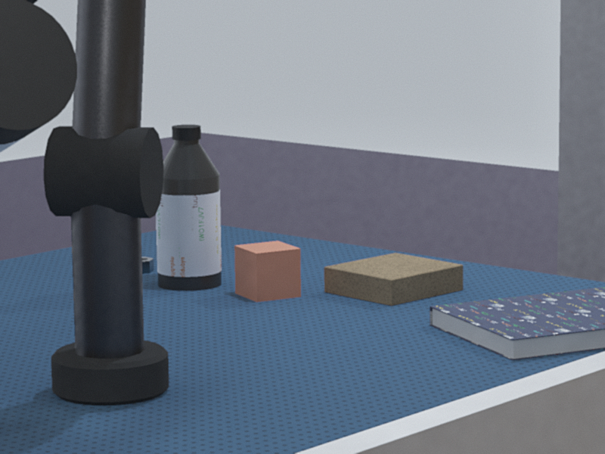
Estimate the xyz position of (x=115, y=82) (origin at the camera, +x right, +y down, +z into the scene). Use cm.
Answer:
(-15.0, -11.5, 159.3)

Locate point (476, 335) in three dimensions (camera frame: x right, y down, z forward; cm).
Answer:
(15.7, 9.8, 179.7)

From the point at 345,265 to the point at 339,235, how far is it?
3.913 metres

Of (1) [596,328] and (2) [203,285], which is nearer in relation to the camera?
(1) [596,328]

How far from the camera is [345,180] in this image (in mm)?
7010

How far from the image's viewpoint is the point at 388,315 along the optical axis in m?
1.921

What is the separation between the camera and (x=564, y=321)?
5.902ft

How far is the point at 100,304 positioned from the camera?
1.606 metres

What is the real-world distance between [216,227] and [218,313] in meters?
0.142

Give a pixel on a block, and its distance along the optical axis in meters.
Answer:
(268, 271), 1.987 meters

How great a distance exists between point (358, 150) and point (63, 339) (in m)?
5.970

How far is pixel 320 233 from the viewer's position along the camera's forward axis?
19.618 ft

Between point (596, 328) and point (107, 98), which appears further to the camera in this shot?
point (596, 328)

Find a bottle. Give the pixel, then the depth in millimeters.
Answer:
[189,216], 2030 millimeters

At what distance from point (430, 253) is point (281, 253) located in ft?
12.033

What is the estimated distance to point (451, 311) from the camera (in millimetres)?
1848

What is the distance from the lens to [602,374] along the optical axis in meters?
1.014

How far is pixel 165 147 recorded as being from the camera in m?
7.927

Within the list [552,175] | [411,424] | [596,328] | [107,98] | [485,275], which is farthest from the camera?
[552,175]
